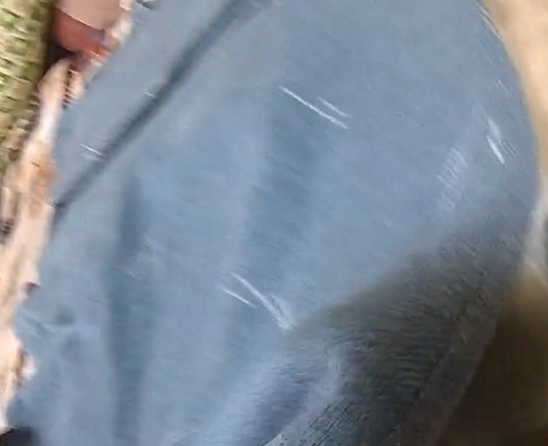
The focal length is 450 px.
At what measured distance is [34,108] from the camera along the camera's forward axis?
2.621 ft

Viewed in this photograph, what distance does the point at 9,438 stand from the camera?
1.150 feet

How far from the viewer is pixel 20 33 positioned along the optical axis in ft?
2.190

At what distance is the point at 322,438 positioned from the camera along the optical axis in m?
0.098

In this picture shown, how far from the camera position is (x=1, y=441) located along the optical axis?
0.343 m

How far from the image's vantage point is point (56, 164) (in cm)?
52.4

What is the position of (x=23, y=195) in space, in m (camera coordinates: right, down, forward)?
(-0.418, -0.071, 0.687)

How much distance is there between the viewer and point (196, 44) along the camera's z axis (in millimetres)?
337

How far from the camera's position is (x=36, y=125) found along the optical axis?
2.530ft

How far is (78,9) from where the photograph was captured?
694mm
